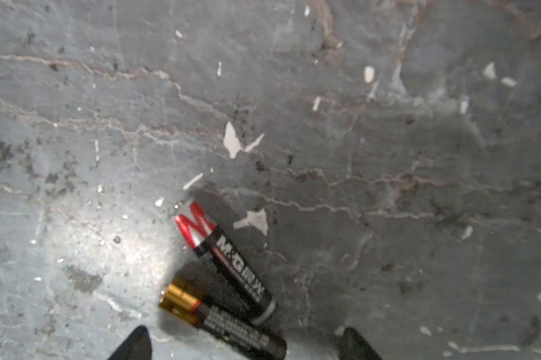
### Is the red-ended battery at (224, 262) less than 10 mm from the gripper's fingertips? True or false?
false

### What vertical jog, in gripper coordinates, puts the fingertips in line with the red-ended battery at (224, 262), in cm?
The gripper's vertical error to the red-ended battery at (224, 262), expressed in its own frame, is 2.5 cm up.

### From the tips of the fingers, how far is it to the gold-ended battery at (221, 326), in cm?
From the fingertips, the distance to the gold-ended battery at (221, 326) comes to 1.0 cm.

